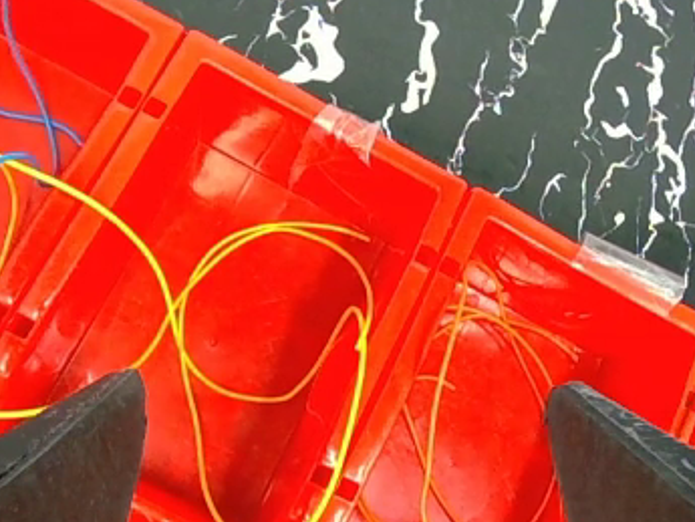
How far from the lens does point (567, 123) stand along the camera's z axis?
1.340 feet

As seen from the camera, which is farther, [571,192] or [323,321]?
[571,192]

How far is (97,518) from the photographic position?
0.117m

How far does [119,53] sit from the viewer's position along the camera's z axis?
31.5cm

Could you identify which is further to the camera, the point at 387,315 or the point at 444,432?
the point at 444,432

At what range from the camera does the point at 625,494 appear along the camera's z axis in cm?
10.9

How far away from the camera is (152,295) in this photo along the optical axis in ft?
1.122

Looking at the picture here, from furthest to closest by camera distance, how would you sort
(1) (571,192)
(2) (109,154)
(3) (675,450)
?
(1) (571,192) → (2) (109,154) → (3) (675,450)

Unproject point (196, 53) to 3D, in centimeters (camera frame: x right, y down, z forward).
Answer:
(-5.5, -7.5, 29.0)

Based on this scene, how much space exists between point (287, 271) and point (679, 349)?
0.560 feet

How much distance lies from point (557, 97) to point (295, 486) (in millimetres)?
247

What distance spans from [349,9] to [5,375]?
0.801ft

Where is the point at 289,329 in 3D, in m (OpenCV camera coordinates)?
(-0.026, 0.031, 0.352)

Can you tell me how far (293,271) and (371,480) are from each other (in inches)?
3.93

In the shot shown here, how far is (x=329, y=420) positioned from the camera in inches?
10.99

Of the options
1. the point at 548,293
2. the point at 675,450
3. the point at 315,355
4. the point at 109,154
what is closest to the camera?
the point at 675,450

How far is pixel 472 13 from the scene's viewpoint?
1.350 feet

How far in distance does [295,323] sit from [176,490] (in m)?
0.088

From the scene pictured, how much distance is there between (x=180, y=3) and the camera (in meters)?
0.380

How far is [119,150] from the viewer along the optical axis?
27.6 cm

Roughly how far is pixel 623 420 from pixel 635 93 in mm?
342

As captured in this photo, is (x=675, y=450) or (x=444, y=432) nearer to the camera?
(x=675, y=450)

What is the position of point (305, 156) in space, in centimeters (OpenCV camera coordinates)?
(-1.7, -4.2, 31.6)
